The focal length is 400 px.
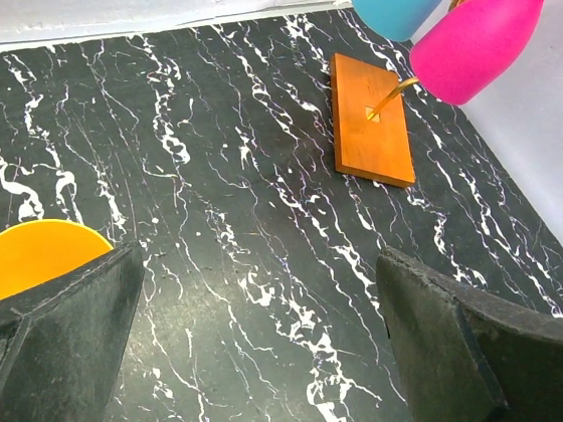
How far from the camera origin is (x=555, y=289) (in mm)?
633

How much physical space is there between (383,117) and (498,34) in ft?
0.854

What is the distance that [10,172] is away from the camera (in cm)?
38.1

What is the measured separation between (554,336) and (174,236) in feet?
1.282

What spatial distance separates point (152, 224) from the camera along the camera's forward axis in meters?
0.419

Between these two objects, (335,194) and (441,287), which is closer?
(441,287)

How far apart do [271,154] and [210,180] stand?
9.7 centimetres

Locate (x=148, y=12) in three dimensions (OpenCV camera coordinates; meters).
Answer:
(-0.181, -0.269, 0.519)

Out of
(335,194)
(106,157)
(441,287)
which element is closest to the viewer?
(441,287)

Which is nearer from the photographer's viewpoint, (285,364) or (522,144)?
(285,364)

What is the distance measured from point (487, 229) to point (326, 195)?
0.284m

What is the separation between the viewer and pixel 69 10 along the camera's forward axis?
46.2 centimetres

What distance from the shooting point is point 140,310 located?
379mm

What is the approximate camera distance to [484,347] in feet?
0.256

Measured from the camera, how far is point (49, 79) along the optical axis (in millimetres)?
438

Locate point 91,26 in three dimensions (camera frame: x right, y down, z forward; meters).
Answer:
(-0.243, -0.237, 0.486)

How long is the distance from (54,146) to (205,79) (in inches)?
8.40

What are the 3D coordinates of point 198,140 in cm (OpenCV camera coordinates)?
(-10.3, -8.8, 48.4)

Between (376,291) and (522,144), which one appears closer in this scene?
(376,291)

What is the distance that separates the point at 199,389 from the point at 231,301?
0.296 feet

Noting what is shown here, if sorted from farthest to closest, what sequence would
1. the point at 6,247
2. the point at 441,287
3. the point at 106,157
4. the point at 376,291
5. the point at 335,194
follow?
the point at 335,194
the point at 376,291
the point at 106,157
the point at 6,247
the point at 441,287

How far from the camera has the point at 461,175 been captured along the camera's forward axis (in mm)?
658

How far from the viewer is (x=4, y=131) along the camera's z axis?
0.395 meters
